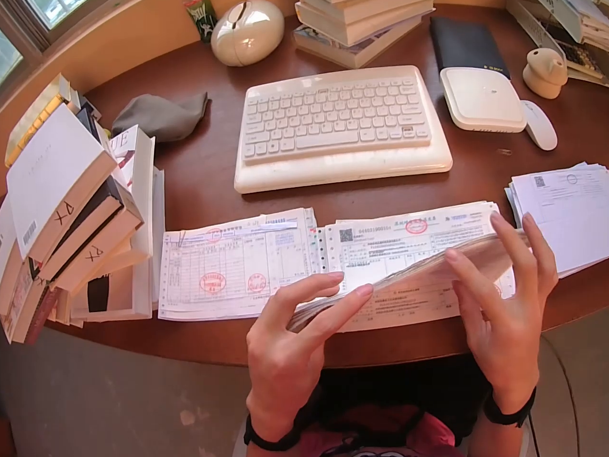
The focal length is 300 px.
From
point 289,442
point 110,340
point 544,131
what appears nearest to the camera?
point 289,442

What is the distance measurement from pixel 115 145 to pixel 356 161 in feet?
1.243

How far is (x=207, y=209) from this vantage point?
1.512 ft

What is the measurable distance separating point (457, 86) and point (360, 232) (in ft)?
0.942

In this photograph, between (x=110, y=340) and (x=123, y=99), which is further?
(x=123, y=99)

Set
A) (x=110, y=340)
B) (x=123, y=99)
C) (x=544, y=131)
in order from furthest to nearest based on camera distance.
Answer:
1. (x=123, y=99)
2. (x=110, y=340)
3. (x=544, y=131)

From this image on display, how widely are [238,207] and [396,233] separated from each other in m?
0.237

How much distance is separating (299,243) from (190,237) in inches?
6.79

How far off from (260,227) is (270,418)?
10.16 inches

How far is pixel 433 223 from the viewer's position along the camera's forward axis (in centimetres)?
36.0

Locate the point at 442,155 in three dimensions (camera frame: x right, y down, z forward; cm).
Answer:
(19.7, -10.2, 37.7)

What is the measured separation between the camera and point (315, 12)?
0.462 metres

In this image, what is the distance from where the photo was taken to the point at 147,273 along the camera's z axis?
1.244 feet

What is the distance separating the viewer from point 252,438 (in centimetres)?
25.5

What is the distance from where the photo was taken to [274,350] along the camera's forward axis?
0.666 ft

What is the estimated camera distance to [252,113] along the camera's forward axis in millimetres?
444

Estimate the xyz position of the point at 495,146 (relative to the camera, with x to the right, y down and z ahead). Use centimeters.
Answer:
(30.7, -12.9, 38.8)

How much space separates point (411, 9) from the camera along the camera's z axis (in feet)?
1.481

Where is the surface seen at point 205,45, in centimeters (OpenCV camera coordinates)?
(-26.7, -48.5, 64.1)

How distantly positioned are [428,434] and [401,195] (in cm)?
46.5

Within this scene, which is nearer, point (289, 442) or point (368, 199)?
point (289, 442)

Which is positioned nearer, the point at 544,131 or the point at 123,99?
the point at 544,131

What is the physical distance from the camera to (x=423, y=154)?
38.0 centimetres
